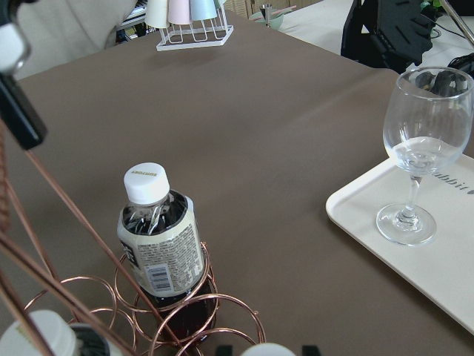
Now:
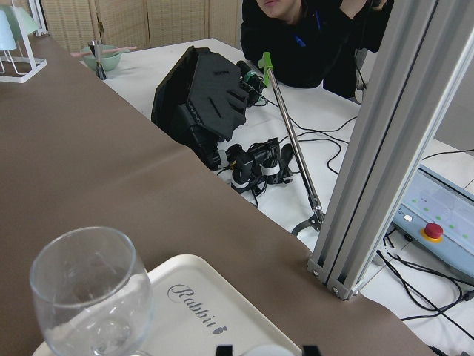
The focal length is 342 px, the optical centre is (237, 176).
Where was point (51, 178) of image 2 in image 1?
[278, 103]
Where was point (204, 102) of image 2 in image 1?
[392, 31]
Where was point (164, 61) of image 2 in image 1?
[322, 15]
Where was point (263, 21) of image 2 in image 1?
out of view
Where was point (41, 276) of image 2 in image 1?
[401, 93]
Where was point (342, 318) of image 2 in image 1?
out of view
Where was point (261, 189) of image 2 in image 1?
hidden
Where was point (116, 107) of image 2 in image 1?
[306, 50]
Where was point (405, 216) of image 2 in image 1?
out of view
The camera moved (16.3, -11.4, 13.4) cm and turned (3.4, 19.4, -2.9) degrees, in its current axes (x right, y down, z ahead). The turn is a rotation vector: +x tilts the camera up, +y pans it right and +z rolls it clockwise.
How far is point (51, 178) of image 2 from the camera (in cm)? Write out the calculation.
Match in image 1: (278, 103)
Lens distortion: small
Without the rotation = (278, 103) rotated by (-3.4, -19.4, 2.9) degrees = (164, 122)
Disparity in x = 164 − 51 = 113 px
Pixels from centre = 164 − 237 = -73 px
Depth = (focal length × move right − pixels from centre × move ahead) / disparity = (342 × 16.3 − (-73) × 13.4) / 113 = (5574.6 − (-978.2)) / 113 = 6552.8 / 113 = 58.0 cm
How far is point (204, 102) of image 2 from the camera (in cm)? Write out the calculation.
Match in image 1: (392, 31)
Lens distortion: small
Without the rotation = (392, 31) rotated by (-3.4, -19.4, 2.9) degrees = (271, 70)
Disparity in x = 271 − 204 = 67 px
Pixels from centre = 271 − 237 = 34 px
Depth = (focal length × move right − pixels from centre × move ahead) / disparity = (342 × 16.3 − 34 × 13.4) / 67 = (5574.6 − 455.6) / 67 = 5119 / 67 = 76.4 cm
